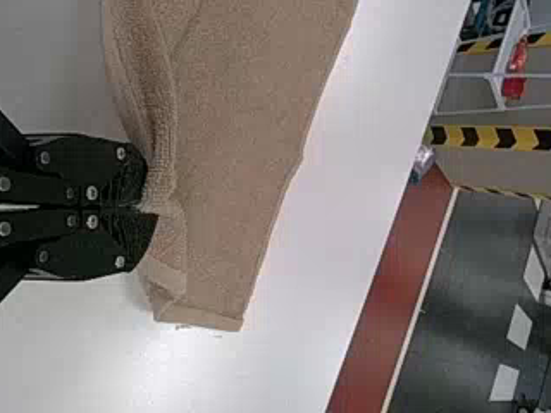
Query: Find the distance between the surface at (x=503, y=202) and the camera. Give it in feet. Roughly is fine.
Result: Close to 14 ft.
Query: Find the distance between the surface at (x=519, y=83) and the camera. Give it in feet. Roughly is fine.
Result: Close to 6 ft.
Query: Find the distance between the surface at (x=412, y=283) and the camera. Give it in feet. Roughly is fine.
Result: Close to 9 ft.
